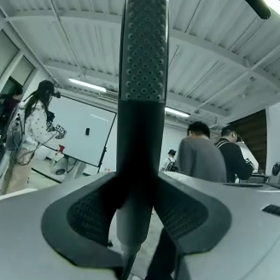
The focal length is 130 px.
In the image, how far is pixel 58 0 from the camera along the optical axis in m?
1.132

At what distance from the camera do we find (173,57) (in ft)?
7.235

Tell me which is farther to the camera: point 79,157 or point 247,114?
point 247,114

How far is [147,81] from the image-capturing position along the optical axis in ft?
0.236

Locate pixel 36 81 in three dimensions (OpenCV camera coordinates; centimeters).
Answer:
(-340.3, -174.6, 317.6)

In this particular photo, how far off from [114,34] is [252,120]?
15.852ft

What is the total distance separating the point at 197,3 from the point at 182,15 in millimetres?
294

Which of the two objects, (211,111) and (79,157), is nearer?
(79,157)

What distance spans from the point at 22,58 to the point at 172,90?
4496mm

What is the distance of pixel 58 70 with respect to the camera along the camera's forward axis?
312.9 cm

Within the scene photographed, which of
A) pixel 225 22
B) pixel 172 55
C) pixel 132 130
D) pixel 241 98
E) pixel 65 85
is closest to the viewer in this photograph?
pixel 132 130

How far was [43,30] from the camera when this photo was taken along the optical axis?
177.4 centimetres

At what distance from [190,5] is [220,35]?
28.11 inches

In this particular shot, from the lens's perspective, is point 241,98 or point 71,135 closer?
point 71,135

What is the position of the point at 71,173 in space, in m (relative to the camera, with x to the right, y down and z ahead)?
(-1.236, 0.663, 2.249)

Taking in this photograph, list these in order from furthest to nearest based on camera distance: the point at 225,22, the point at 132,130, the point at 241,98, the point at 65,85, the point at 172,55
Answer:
the point at 65,85 → the point at 241,98 → the point at 172,55 → the point at 225,22 → the point at 132,130

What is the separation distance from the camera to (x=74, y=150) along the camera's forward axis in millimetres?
2179

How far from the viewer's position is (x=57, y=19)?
1344mm

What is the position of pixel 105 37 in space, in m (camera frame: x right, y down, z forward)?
(-0.684, -1.994, 1.958)

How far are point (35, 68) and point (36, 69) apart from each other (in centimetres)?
4.7

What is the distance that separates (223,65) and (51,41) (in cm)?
398.9

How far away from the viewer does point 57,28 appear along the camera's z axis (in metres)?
1.740

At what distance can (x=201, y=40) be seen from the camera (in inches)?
63.11
